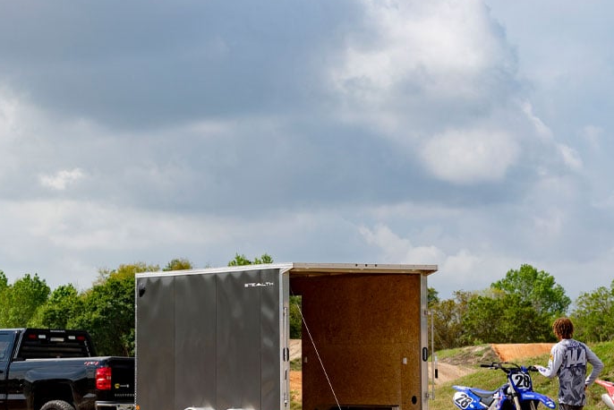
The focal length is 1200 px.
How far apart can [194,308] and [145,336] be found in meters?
1.38

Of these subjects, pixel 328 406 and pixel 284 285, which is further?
pixel 328 406

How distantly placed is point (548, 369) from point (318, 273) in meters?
4.19

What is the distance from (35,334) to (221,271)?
5.03m

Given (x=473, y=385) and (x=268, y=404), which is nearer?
(x=268, y=404)

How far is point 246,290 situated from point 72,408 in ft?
15.3

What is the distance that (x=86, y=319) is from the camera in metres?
60.5

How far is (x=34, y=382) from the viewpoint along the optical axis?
777 inches

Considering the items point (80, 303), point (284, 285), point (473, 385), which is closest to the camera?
point (284, 285)

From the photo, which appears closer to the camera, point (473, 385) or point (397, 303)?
point (397, 303)

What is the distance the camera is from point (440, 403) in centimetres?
2963

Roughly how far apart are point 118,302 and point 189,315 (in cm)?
4412

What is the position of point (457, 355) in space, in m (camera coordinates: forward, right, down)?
(62.73, 7.80, 7.84)

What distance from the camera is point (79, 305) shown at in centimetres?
6265

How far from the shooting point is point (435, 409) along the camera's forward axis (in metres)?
29.1

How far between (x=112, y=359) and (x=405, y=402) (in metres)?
4.97

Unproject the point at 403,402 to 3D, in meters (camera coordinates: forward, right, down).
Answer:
(17.90, 1.42, 2.94)

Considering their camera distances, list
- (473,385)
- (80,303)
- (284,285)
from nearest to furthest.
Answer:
1. (284,285)
2. (473,385)
3. (80,303)

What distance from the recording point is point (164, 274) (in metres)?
18.1

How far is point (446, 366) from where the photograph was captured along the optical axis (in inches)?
2114

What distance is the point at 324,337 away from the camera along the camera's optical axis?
19344 mm

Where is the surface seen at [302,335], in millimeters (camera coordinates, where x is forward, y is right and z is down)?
(18476, -65, 2011)

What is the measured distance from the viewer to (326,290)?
63.2 feet
